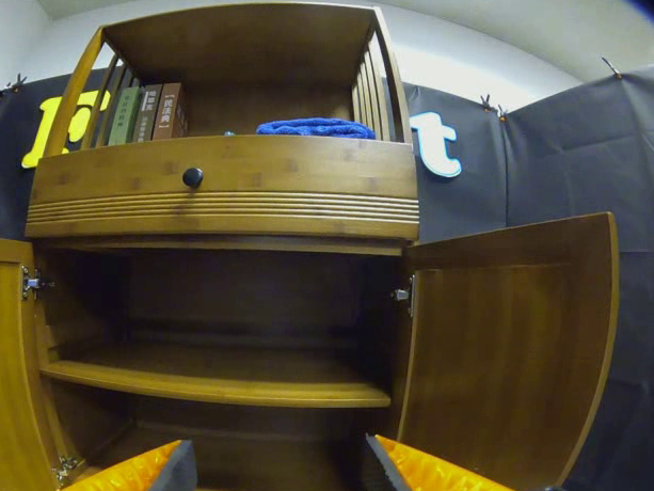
In camera coordinates, point (226, 432) has a depth of 68cm.
When point (146, 142) and point (118, 443) are compared by distance to the camera, the closer is point (146, 142).
Point (13, 332) has a depth from the camera of 29cm.
The actual distance between point (277, 244) and point (226, 432) is close to 61cm.
The range from the camera to point (277, 244) is 41cm.
Comparing how far point (251, 487) and point (440, 136) are from the camera, the farther is point (440, 136).
The distance separating point (118, 443) and point (440, 136) is roughly 143cm.
